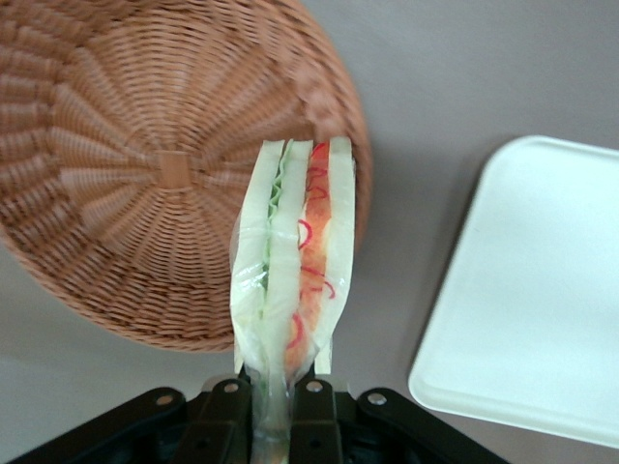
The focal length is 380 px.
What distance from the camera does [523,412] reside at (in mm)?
370

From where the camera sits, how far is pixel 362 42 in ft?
0.86

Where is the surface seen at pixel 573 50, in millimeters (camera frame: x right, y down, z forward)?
(176, -126, 252)

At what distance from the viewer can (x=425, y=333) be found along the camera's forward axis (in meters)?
0.35

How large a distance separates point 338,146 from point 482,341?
0.25m

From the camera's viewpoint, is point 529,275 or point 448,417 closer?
point 529,275

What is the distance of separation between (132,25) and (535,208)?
32.6 cm

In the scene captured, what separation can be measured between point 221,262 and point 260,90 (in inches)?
5.73

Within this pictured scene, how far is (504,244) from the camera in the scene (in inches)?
12.08

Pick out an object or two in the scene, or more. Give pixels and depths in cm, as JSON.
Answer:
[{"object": "sandwich", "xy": [292, 280], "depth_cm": 14.5}]

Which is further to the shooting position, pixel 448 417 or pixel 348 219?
pixel 448 417

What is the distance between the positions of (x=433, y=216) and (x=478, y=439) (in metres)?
0.26

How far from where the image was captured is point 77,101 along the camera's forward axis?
0.930 feet

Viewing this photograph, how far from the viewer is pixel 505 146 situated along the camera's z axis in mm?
278

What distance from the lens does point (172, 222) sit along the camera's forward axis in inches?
12.39

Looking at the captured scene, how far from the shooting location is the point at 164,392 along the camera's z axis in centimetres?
11.1

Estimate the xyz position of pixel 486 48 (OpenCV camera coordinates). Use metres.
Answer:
(0.120, -0.130, 0.256)

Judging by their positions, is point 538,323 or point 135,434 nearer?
point 135,434
